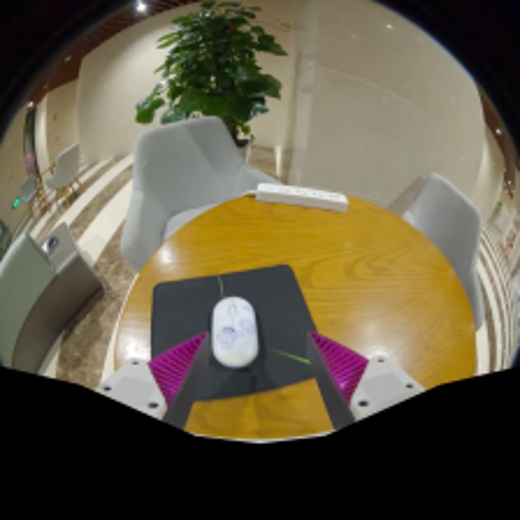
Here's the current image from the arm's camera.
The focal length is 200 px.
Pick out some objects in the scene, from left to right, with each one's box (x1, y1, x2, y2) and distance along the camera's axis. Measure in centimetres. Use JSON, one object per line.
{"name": "gray chair", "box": [121, 116, 279, 272], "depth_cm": 89.3}
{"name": "black mouse pad", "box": [151, 265, 316, 402], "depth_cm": 29.0}
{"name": "white computer mouse", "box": [211, 297, 258, 369], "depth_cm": 24.3}
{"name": "white power strip", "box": [255, 183, 348, 211], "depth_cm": 48.5}

